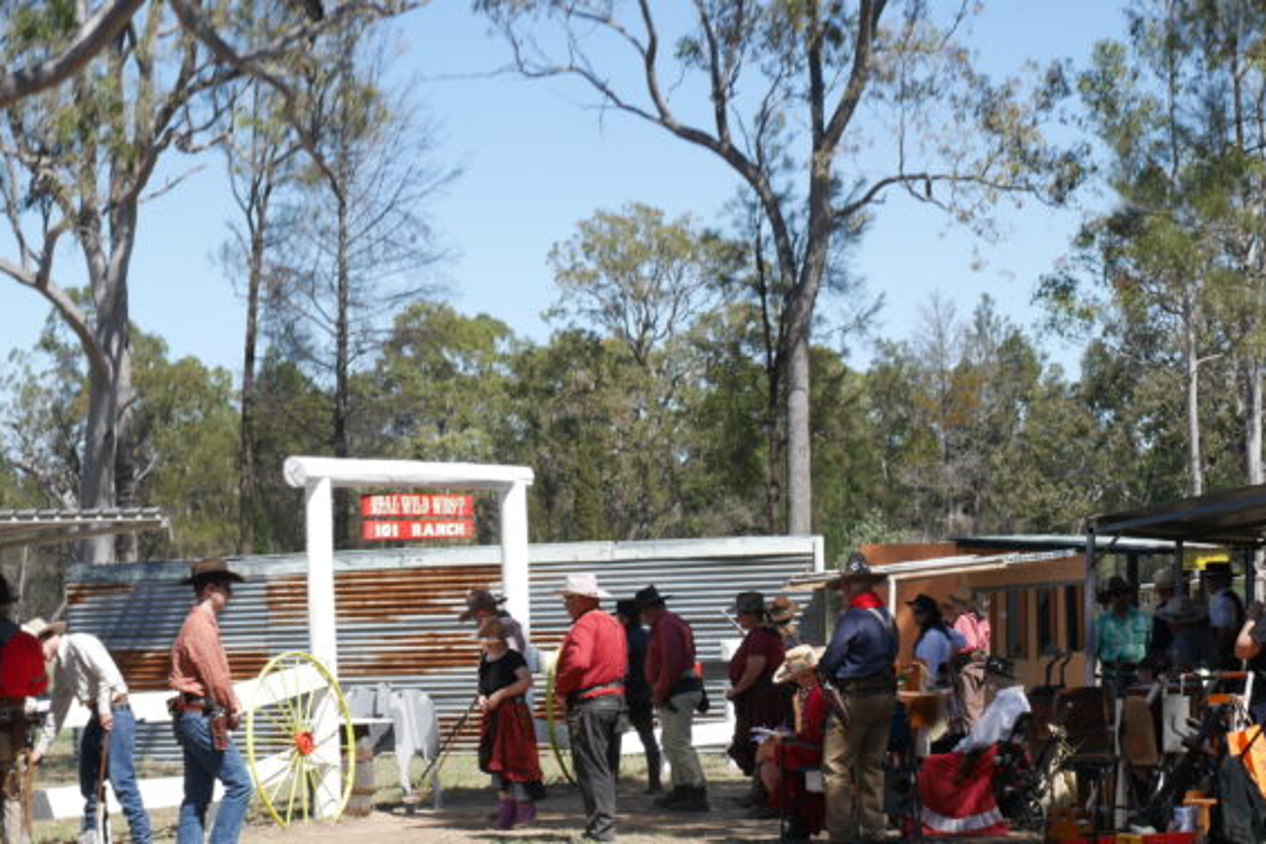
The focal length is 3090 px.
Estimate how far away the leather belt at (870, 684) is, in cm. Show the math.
Opposite edges: (837, 684), (896, 684)
Physical span ≈ 38.2 cm
Apparent span = 896 − 837 = 59 px
Depth = focal length × physical span / apparent span = 3090 × 38.2 / 59 = 2000.6 cm
